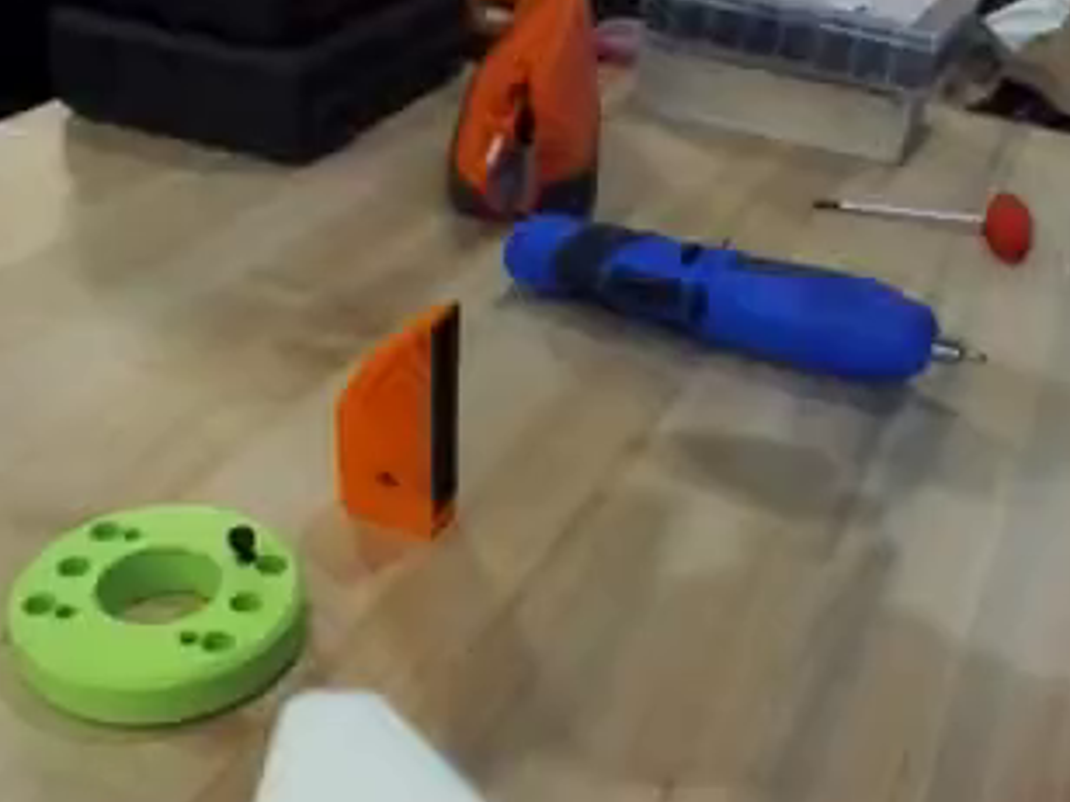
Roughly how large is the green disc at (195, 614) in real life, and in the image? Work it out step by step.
Real size: about 8.7 cm
Endpoints: (8, 614), (303, 614)
Size in pixels = 303 - 8 = 295 px
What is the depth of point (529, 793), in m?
0.371
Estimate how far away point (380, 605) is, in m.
0.431
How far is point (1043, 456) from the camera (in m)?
0.550
